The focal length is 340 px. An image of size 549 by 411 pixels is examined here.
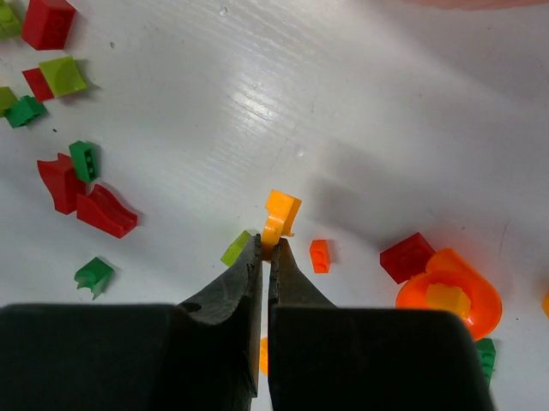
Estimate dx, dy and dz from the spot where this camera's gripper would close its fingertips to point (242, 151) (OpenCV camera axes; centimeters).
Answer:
(-1.5, -4.5, 2.6)

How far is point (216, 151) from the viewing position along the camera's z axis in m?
0.179

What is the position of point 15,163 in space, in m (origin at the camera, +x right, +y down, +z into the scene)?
(-0.179, -0.027, 0.224)

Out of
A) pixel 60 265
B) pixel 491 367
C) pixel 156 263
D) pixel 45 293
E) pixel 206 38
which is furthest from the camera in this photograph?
pixel 45 293

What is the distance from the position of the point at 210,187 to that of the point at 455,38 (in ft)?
0.443

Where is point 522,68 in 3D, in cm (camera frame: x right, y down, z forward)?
(9.3, -5.2, 12.8)

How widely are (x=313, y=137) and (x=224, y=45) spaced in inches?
2.32

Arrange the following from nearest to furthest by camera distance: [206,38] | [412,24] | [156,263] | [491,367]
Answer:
[412,24]
[206,38]
[491,367]
[156,263]

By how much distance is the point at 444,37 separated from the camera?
13.0 cm

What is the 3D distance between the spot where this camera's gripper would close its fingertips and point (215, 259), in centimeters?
7.5

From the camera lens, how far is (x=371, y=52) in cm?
14.0

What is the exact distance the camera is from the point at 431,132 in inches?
5.79

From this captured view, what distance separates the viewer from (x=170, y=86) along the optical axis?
170 millimetres

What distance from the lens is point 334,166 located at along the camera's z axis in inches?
6.52

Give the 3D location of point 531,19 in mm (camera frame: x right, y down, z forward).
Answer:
(91, -67, 121)

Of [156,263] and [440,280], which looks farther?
[156,263]

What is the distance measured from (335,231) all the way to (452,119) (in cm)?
7.8

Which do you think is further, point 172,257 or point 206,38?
point 172,257

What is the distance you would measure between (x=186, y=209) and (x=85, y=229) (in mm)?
87

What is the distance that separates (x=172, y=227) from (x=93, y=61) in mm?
101

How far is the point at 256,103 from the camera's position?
0.162 m

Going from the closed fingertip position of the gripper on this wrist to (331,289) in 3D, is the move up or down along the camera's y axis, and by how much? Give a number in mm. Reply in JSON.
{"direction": "down", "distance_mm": 33}

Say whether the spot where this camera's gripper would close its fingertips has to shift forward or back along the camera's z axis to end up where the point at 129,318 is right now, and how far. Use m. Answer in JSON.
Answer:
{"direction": "back", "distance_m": 0.116}

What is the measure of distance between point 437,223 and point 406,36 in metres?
0.087

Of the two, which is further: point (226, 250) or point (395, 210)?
point (226, 250)

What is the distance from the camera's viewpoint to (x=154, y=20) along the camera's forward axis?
0.158 m

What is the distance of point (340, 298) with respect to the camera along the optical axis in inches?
7.87
